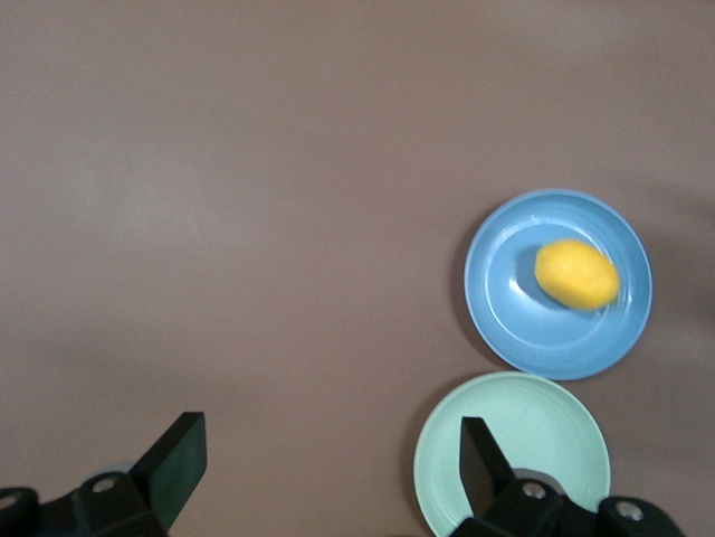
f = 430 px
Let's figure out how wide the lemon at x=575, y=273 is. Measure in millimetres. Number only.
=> 79
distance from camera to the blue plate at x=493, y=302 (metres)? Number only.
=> 0.462
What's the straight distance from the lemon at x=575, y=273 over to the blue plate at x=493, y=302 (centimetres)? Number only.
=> 8.7
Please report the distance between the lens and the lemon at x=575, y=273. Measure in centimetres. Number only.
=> 41.6
